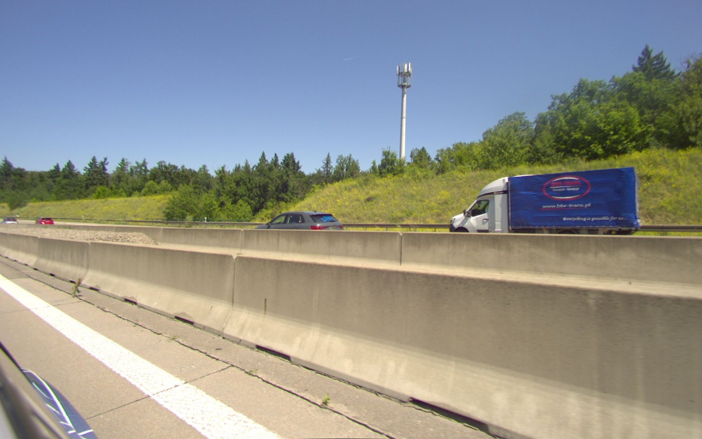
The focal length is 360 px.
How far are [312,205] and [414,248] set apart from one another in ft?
116

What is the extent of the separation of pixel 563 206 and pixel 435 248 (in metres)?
9.94

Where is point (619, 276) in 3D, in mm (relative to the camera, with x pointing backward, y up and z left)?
(-5369, -823, -4031)

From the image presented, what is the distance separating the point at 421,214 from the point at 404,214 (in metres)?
1.67

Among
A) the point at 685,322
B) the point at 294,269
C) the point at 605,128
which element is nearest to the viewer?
the point at 685,322

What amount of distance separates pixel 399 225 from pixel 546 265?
5.89m

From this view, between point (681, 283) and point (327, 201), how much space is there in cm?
3721

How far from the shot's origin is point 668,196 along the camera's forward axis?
1237cm

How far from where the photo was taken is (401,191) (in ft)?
120

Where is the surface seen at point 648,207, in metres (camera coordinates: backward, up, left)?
(-12.71, 0.37, -10.55)

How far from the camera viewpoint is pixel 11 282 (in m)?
9.66

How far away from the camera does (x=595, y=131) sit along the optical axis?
29.1m

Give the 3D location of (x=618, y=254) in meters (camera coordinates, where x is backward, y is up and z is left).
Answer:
(-5.34, -0.51, -3.99)

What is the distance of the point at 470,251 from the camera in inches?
270

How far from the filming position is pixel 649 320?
2.04 m

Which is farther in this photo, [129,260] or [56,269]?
[56,269]

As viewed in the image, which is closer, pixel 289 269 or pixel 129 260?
pixel 129 260

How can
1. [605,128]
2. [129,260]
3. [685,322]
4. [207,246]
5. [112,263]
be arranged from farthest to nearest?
[605,128] > [207,246] > [112,263] > [129,260] > [685,322]

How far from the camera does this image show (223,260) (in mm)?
12045

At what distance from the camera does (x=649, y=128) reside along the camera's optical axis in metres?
27.2

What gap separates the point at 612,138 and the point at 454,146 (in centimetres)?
4869

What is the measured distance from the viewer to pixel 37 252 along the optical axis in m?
11.8

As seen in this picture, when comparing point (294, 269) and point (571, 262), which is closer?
point (571, 262)
